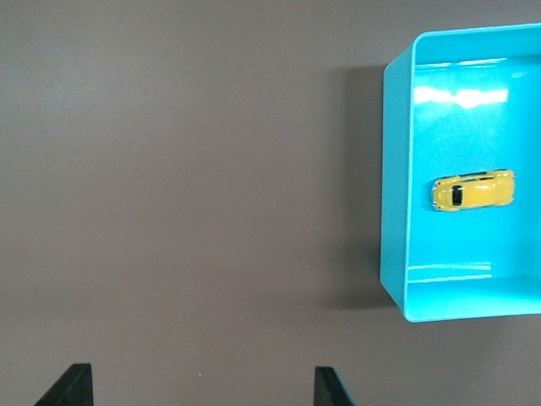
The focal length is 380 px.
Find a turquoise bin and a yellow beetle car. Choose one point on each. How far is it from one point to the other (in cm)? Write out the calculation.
Turquoise bin: at (463, 90), depth ≈ 48.5 cm
Yellow beetle car: at (482, 188), depth ≈ 48.4 cm
Gap in the image plane ≈ 12.9 cm
Depth gap = 48.5 − 48.4 = 0.1 cm
Distance = √(gap in the image plane² + depth gap²) = √(12.9² + 0.1²) = 12.9 cm
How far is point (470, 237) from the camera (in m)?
0.526
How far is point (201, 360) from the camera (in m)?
0.573
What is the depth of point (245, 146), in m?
0.505
